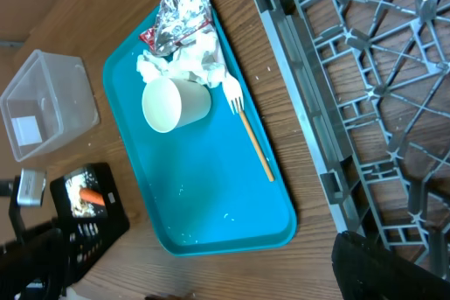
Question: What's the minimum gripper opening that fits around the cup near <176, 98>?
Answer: My estimate is 6.7 centimetres.

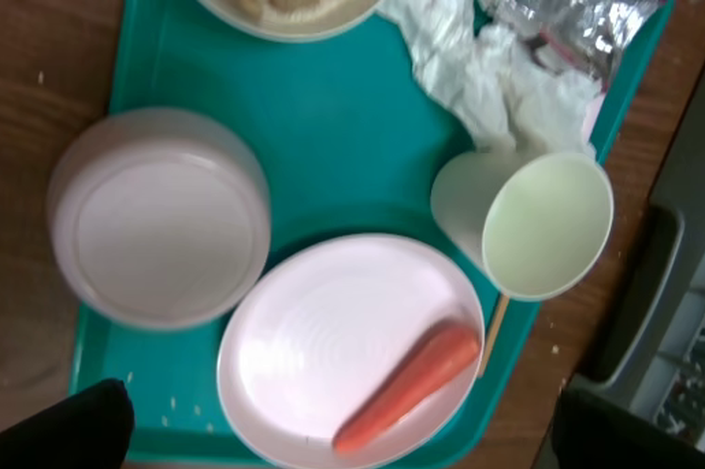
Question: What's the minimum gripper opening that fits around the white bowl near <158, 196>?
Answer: My estimate is 9.7 centimetres.

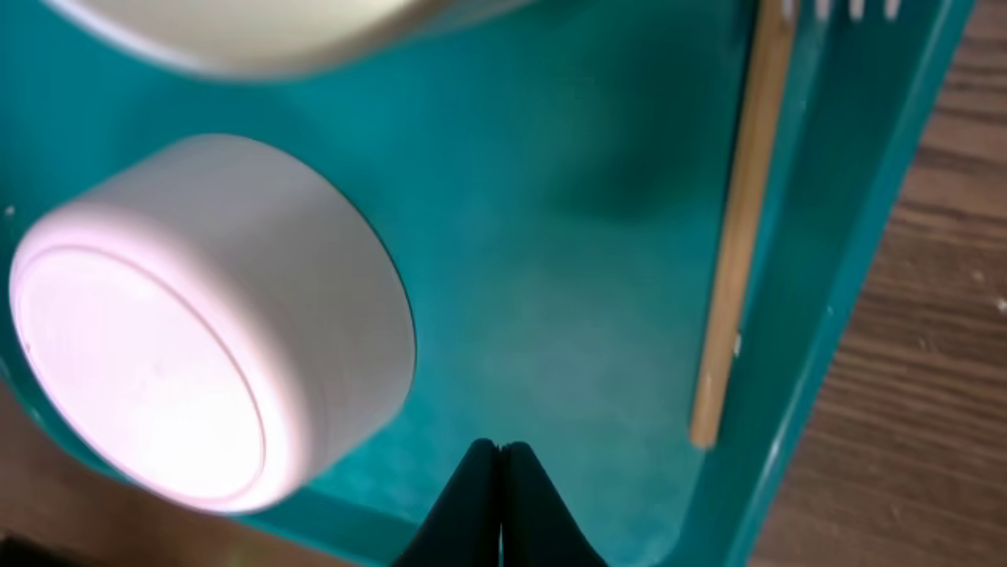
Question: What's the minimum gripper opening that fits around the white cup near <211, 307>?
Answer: My estimate is 10.9 centimetres.

